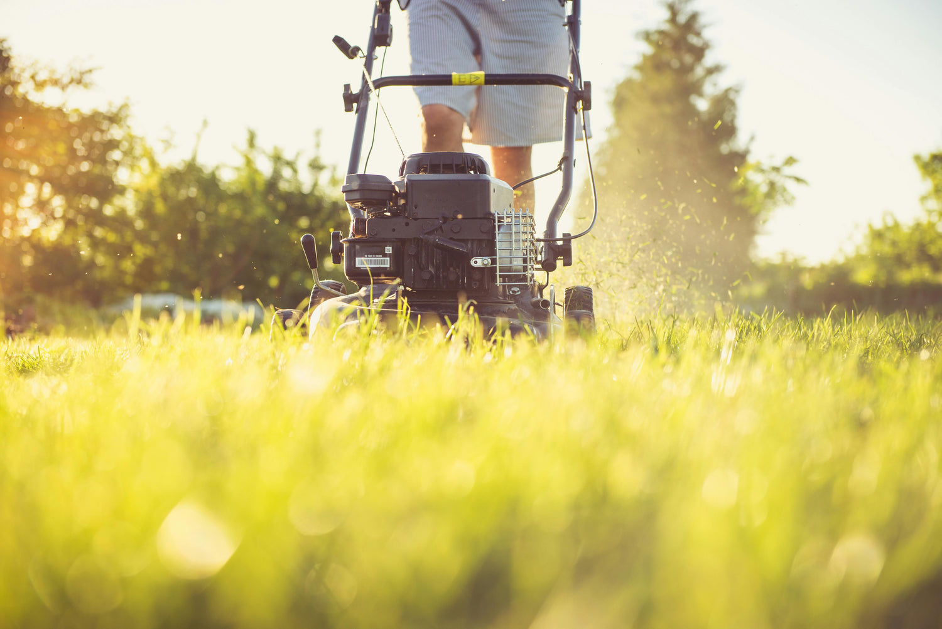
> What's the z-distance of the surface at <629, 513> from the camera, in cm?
62.8 centimetres
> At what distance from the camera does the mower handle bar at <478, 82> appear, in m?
1.567 metres
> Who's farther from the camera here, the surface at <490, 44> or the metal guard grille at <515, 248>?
the surface at <490, 44>
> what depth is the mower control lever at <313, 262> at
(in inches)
58.1 inches
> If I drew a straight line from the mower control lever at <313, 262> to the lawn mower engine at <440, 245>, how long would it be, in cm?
27.6 centimetres
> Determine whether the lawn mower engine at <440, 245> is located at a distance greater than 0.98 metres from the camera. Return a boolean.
true
